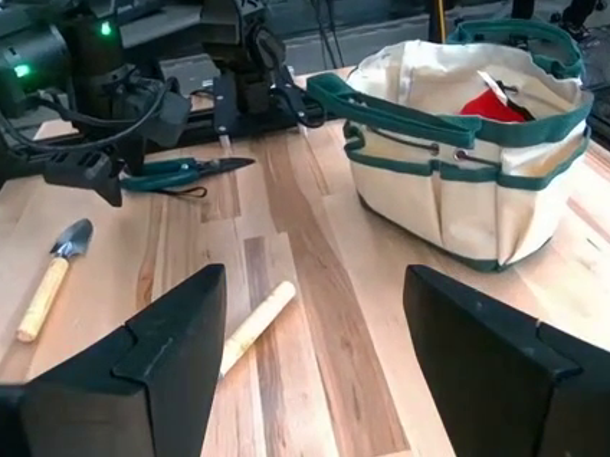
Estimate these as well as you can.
Of the bag at pixel 463,177 and the wooden-handled trowel, the object with the larger distance to the gripper's fingertips is the wooden-handled trowel.
Carrying the bag at pixel 463,177 to the handle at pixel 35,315 means a horizontal move to the left in the frame.
Vertical direction of the bag at pixel 463,177 from the handle in the frame: up
